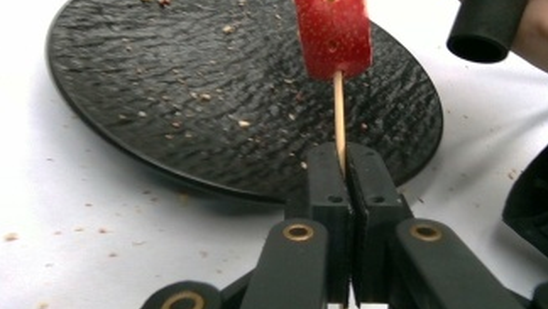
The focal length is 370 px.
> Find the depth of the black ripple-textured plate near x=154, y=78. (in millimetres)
184 mm
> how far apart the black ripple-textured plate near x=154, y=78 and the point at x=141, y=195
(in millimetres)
63 mm
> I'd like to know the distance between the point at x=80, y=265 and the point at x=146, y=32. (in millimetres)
132 mm
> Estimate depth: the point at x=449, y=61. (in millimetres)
307 mm
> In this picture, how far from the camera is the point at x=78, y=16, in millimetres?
190 mm
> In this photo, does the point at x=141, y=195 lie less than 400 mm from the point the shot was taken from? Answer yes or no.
yes
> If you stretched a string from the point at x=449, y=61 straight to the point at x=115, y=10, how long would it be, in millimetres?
258 mm
